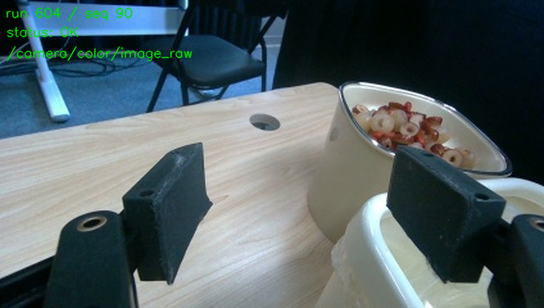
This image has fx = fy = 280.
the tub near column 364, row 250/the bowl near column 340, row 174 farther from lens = The bowl
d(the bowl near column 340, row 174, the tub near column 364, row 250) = 0.15 m
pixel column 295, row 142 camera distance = 0.42 m
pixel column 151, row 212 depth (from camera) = 0.07 m
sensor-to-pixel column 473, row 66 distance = 1.04 m
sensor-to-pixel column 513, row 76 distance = 0.95 m
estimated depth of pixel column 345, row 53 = 1.46 m
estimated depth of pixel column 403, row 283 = 0.10 m
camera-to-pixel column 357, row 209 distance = 0.25 m
